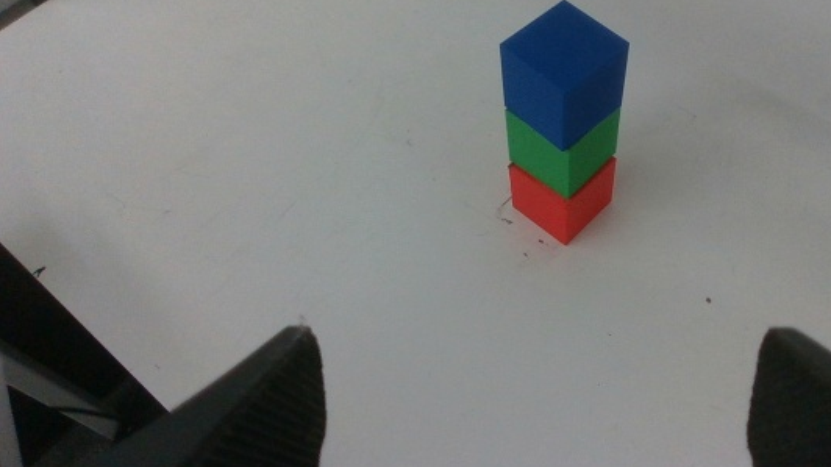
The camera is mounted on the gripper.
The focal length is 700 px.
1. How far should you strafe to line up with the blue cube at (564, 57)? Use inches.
Just about 1.1 inches to the right.
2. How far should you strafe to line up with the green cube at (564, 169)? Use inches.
Just about 1.3 inches to the right.
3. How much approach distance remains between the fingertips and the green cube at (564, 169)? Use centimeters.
The green cube at (564, 169) is 29.4 centimeters ahead.
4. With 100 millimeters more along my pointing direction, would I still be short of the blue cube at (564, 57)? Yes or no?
Yes.
